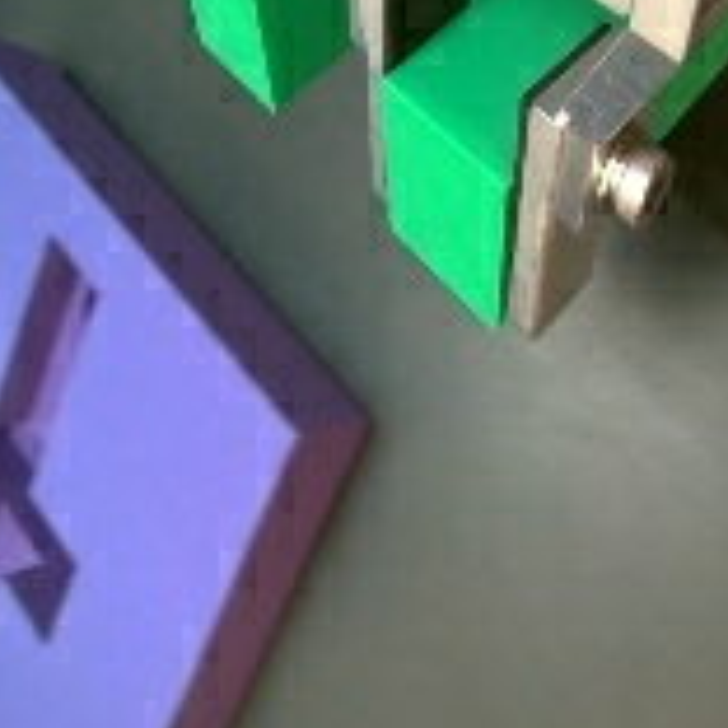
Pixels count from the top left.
> How long would a straight line from the point at (207, 604) to the point at (151, 627) be (inches)? Roughly is fine. Reply in plain English.
Close to 1 inch.
> Tell me whether the point at (198, 123) is closer to the camera than the point at (683, 30). Return a boolean.
false
> Next, the distance between the point at (380, 725) and the point at (198, 123). In inches, please. Roughly is fine. Reply in plain English.
roughly 8 inches
> Work out how far the point at (207, 604) is from the camera's viewpoint. In inches, please. Roughly is fine. Reply in plain English.
Approximately 11 inches.
> Compute the depth of the point at (151, 627) in camera coordinates. In inches, please. Roughly is fine. Reply in plain English.
11 inches.
